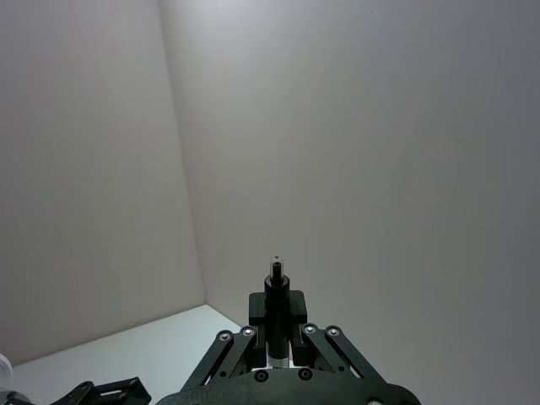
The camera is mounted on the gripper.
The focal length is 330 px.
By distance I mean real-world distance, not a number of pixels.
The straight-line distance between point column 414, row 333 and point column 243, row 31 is 54.2 centimetres.
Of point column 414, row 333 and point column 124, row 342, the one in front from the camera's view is point column 414, row 333.
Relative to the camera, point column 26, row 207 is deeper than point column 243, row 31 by 19.1 centimetres.
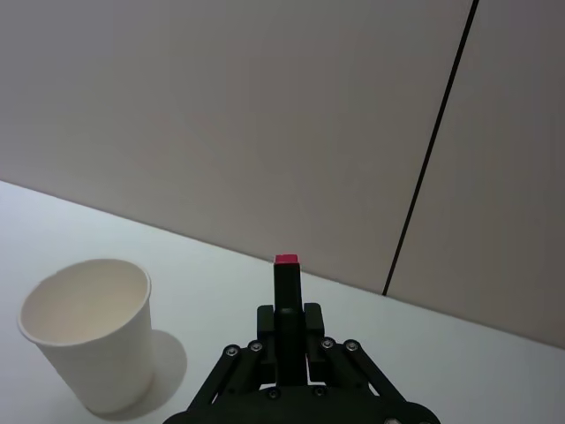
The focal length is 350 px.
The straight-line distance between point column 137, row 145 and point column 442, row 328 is 42.4 centimetres.
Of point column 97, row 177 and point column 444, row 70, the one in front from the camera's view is point column 444, row 70.
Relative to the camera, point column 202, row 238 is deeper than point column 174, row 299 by 8.4 centimetres.
